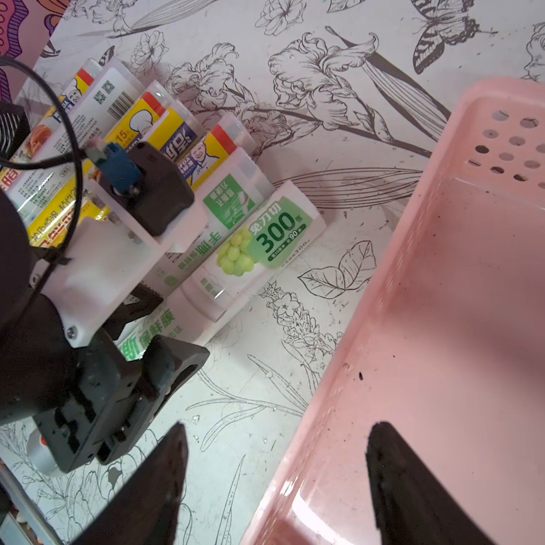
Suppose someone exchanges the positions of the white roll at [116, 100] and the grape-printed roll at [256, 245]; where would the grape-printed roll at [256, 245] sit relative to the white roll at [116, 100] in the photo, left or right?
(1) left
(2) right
1
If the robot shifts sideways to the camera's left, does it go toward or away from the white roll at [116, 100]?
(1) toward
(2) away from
1
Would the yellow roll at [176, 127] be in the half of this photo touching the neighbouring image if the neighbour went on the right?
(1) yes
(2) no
2
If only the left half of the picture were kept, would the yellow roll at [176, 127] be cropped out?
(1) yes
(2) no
2
